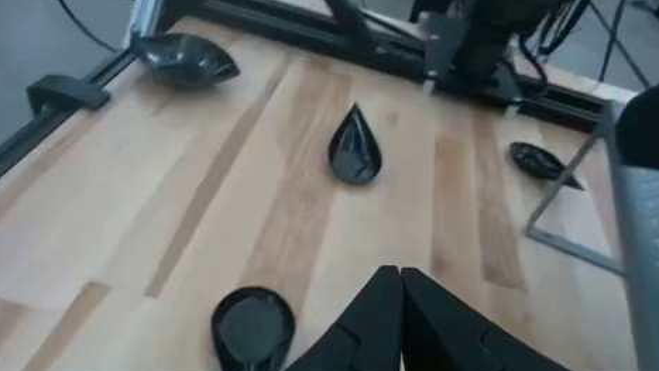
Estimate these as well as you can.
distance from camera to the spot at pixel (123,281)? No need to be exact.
The scene depth at the spot at pixel (123,281) is 30 cm.
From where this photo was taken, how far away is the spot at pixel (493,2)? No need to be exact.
The spot at pixel (493,2) is at a depth of 48 cm.
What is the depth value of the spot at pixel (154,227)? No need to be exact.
The camera sees the spot at pixel (154,227) at a depth of 33 cm.
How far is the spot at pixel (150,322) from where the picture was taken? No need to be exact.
In camera coordinates, the spot at pixel (150,322) has a depth of 28 cm.
